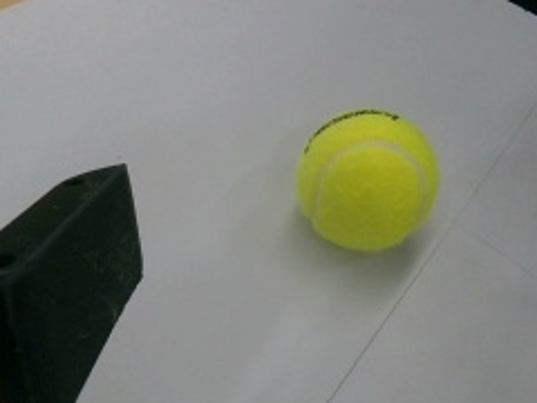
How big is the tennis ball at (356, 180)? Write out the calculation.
Real size ≈ 6.3 cm
Edge pixels: (296, 180), (437, 180)
Size in pixels = 437 - 296 = 141 px
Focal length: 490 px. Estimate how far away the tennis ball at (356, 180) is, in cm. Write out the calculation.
Depth = focal length * real size / size in pixels = 490 * 6.3 / 141 = 21.9 cm
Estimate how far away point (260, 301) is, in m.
0.225
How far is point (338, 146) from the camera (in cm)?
20.6
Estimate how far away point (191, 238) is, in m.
0.236
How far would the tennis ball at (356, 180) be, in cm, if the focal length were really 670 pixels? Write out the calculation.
Depth = focal length * real size / size in pixels = 670 * 6.3 / 141 = 29.9 cm
